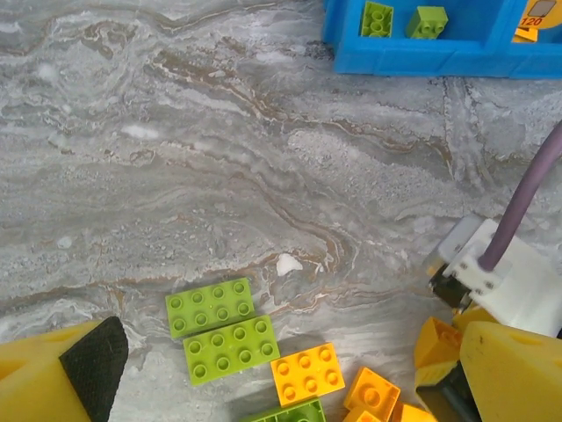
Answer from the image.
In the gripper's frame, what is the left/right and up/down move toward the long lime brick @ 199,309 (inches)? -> left 2.7 in, then down 4.2 in
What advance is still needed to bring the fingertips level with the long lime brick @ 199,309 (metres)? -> ~0.133 m
